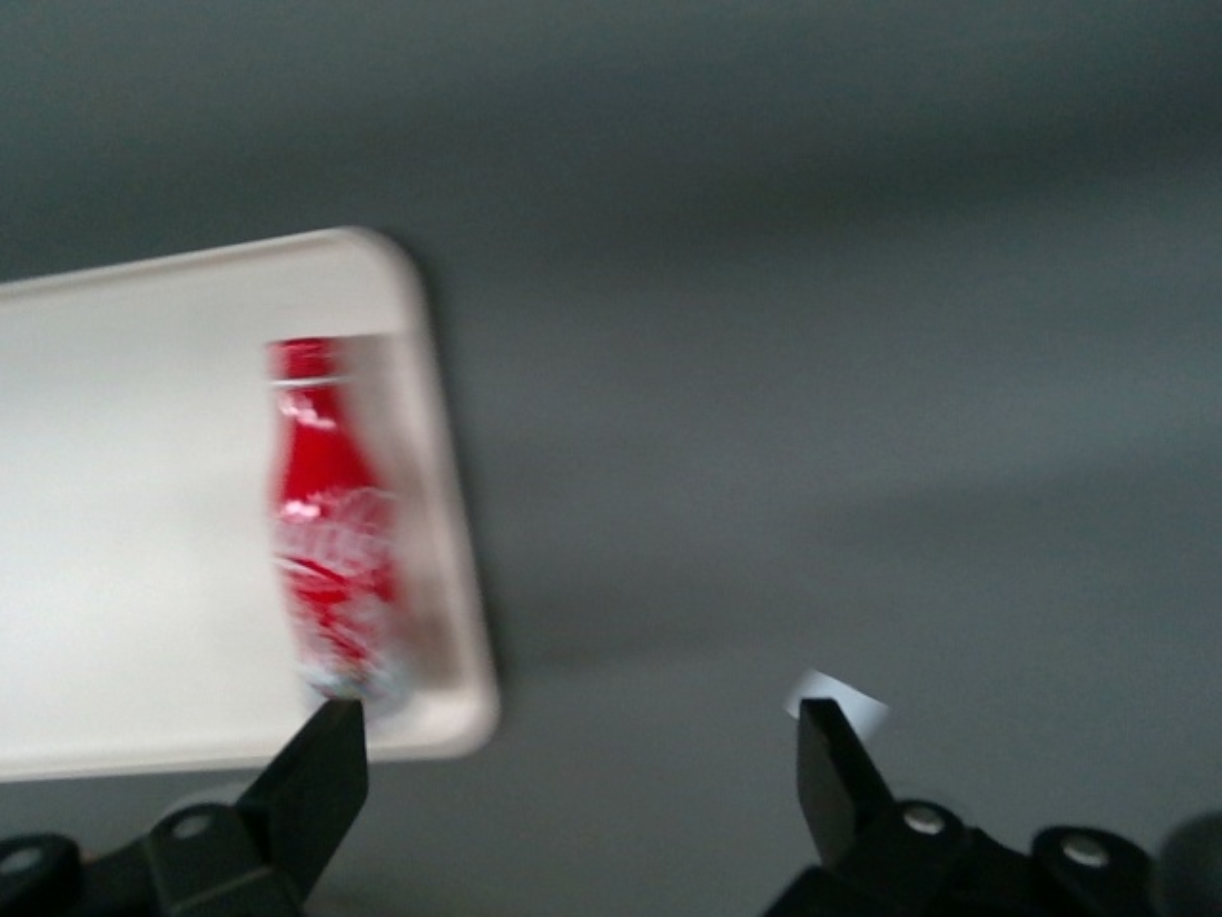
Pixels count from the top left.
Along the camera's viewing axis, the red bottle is 33.1 centimeters out.
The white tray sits 39.6 centimeters from the camera.
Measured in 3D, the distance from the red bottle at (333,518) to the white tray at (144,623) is 15.7 centimeters.
